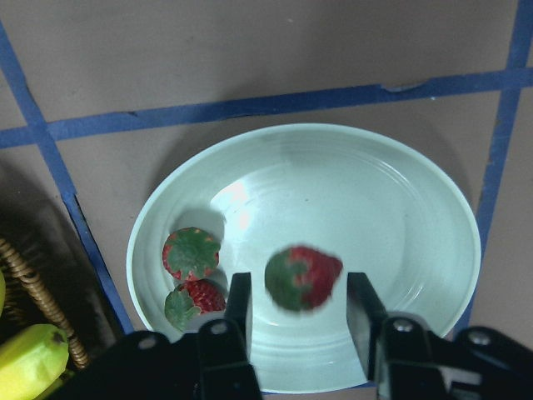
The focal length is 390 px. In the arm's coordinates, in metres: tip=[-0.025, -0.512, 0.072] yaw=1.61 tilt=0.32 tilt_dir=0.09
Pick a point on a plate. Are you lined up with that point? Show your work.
Plate: pixel (346, 192)
Where the gripper would land: (301, 293)
Offset right in the image ≈ 0.029 m
Offset up in the image ≈ 0.010 m
Image right, in the arm's axes = (cos(yaw), sin(yaw)) = (cos(1.61), sin(1.61)) = (-0.039, 0.999)
Image up, in the arm's axes = (-sin(yaw), cos(yaw)) = (-0.999, -0.039)
Move = offset right · image right + offset up · image up = 0.029 · (-0.039, 0.999) + 0.010 · (-0.999, -0.039) = (-0.011, 0.029) m
Goal = tip + move = (-0.025, -0.512) + (-0.011, 0.029) = (-0.036, -0.483) m
Length of the move = √((-0.011)² + 0.029²) = 0.031 m
Lined up (within 0.02 m)? 0.031 ≥ 0.02, so no
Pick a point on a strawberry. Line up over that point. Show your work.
Strawberry: pixel (302, 274)
Where the gripper would land: (301, 293)
Offset right in the image ≈ 0.001 m
Offset up in the image ≈ 0.009 m
Image right, in the arm's axes = (cos(yaw), sin(yaw)) = (cos(1.61), sin(1.61)) = (-0.039, 0.999)
Image up, in the arm's axes = (-sin(yaw), cos(yaw)) = (-0.999, -0.039)
Move = offset right · image right + offset up · image up = 0.001 · (-0.039, 0.999) + 0.009 · (-0.999, -0.039) = (-0.009, 0.001) m
Goal = tip + move = (-0.025, -0.512) + (-0.009, 0.001) = (-0.034, -0.511) m
Length of the move = √((-0.009)² + 0.001²) = 0.009 m
Lined up before the move (within 0.02 m)? 0.009 < 0.02, so yes
